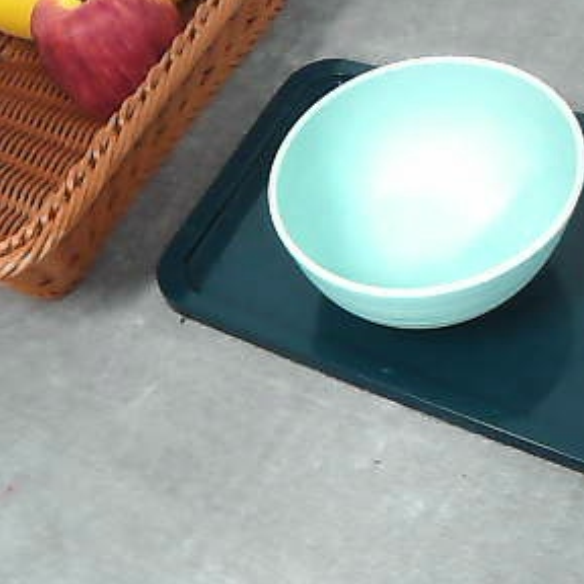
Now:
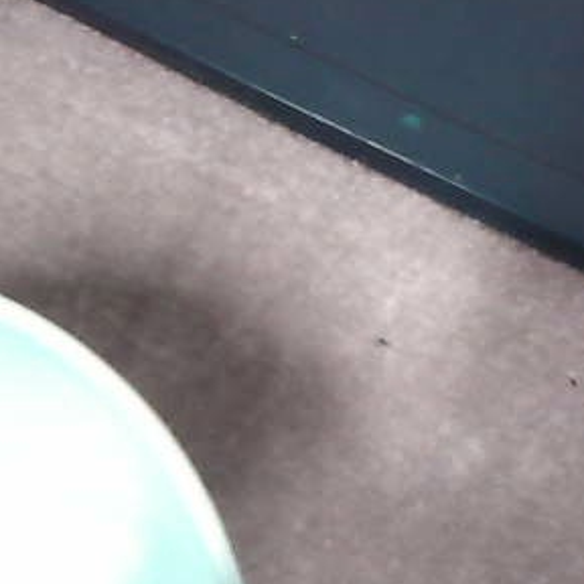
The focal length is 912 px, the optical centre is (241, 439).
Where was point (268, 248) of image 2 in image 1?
[326, 426]
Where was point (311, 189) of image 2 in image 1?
[346, 402]
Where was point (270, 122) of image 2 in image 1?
[328, 376]
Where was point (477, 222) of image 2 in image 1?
[420, 412]
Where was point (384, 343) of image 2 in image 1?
[378, 463]
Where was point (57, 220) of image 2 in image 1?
[233, 418]
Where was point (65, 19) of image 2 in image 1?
[241, 340]
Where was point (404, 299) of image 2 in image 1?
[387, 444]
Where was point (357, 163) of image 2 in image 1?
[366, 391]
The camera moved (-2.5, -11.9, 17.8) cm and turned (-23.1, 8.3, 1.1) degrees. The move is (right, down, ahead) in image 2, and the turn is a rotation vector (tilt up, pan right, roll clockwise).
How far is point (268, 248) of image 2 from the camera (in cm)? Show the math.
Match in image 1: (326, 426)
Lens distortion: small
Without the rotation = (326, 426) rotated by (23.1, -8.3, -1.1) degrees = (189, 34)
Shift in y = 34 - 248 = -214 px
Pixels from centre = 34 - 439 = -405 px
Depth = (focal length × move down - pixels from centre × move ahead) / shift = (912 × (-11.9) - (-405) × 17.8) / (-214) = (-10852.8 - (-7209)) / (-214) = -3643.8 / (-214) = 17.0 cm
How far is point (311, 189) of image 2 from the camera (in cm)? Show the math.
Match in image 1: (346, 402)
Lens distortion: small
Without the rotation = (346, 402) rotated by (23.1, -8.3, -1.1) degrees = (211, 5)
Shift in y = 5 - 189 = -184 px
Pixels from centre = 5 - 439 = -434 px
Depth = (focal length × move down - pixels from centre × move ahead) / shift = (912 × (-11.9) - (-434) × 17.8) / (-184) = (-10852.8 - (-7725.2)) / (-184) = -3127.6 / (-184) = 17.0 cm
